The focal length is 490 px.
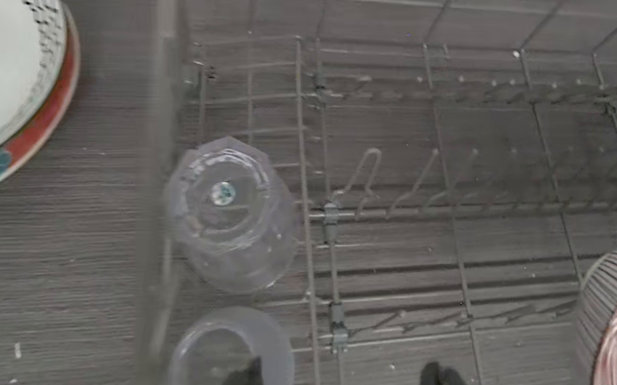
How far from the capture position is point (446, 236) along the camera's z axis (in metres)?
0.45

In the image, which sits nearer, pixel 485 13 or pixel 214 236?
pixel 214 236

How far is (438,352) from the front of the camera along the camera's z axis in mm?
413

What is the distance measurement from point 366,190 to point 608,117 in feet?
1.01

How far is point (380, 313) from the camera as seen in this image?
415mm

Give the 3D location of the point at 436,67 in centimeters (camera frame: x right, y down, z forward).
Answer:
(14.0, -12.7, 50.8)

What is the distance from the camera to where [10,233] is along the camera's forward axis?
389 millimetres

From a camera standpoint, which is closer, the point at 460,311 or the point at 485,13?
the point at 460,311

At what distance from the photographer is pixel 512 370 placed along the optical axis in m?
0.42

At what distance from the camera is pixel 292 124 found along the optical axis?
458mm

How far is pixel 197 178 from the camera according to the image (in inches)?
11.14

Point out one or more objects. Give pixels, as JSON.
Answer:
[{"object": "clear glasses", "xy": [229, 218]}]

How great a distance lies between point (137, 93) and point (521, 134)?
0.38m

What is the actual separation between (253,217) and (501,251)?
26.6cm

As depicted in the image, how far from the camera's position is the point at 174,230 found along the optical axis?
276 millimetres

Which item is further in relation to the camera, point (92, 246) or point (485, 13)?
point (485, 13)

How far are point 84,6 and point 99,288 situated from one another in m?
0.25

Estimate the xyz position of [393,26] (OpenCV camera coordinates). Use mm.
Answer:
(96, -173, 517)
